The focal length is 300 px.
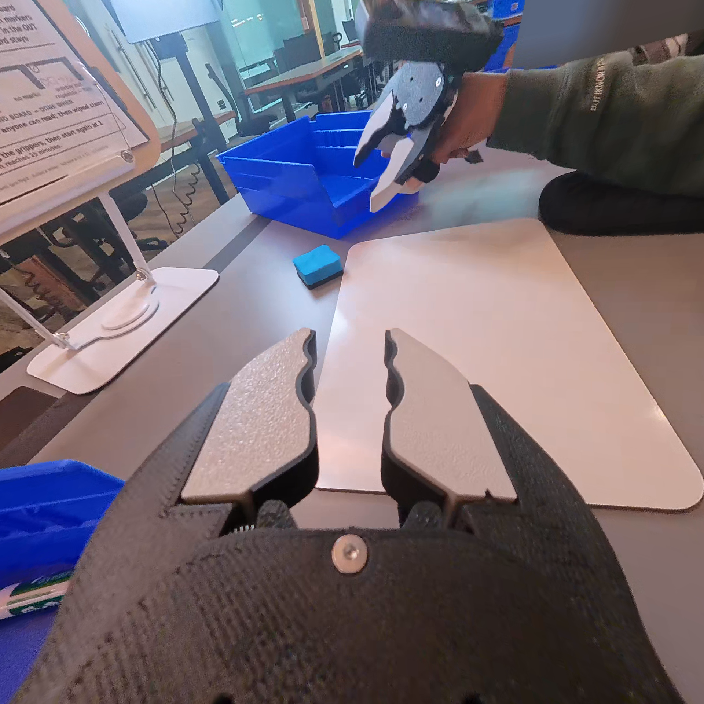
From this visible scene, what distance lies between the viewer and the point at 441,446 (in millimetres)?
74

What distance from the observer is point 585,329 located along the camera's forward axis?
23.4cm

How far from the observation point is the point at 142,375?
0.32 m

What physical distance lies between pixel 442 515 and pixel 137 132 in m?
0.48

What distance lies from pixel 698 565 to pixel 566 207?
12.72 inches

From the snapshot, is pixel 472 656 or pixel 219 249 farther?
pixel 219 249

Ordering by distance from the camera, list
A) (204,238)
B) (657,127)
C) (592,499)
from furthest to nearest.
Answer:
(204,238) → (657,127) → (592,499)

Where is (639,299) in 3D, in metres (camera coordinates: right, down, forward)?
(0.236, -0.043, 0.243)

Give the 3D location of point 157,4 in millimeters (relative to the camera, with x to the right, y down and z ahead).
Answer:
(-354, -631, 537)

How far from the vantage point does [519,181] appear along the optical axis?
0.42 metres

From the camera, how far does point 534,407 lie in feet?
0.66

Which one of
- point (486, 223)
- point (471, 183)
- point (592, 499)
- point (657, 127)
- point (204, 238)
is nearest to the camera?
point (592, 499)

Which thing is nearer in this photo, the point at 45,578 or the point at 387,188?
the point at 45,578

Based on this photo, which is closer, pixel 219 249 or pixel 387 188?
pixel 387 188

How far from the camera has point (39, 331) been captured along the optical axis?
0.34 meters

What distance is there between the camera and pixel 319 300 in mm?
340

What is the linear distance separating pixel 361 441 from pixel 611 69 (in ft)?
1.24

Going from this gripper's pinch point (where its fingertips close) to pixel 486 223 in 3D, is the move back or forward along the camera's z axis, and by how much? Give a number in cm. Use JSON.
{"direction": "forward", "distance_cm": 22.6}

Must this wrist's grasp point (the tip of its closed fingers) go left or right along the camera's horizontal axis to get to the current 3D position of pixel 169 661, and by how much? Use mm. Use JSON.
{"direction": "left", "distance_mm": 24}

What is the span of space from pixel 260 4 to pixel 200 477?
693.9 centimetres

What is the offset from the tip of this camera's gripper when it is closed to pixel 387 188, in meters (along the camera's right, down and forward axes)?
(0.041, -0.182, 0.201)

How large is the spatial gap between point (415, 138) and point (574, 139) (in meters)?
0.15

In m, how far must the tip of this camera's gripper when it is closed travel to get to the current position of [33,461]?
0.33

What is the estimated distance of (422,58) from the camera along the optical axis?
25.4 centimetres

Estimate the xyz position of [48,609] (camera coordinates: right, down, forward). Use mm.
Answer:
(-188, 159, 183)

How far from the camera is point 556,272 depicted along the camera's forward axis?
28.4cm

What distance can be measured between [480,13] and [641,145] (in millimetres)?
184
